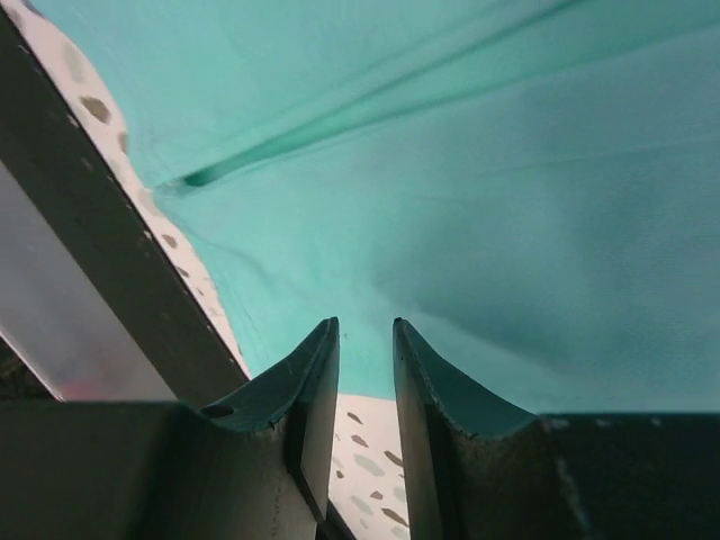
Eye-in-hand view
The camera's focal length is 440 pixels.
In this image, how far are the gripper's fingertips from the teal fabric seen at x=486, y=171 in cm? about 6.4 cm
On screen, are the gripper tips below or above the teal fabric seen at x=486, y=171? below
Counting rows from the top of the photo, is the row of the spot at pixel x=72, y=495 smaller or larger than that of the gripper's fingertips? larger
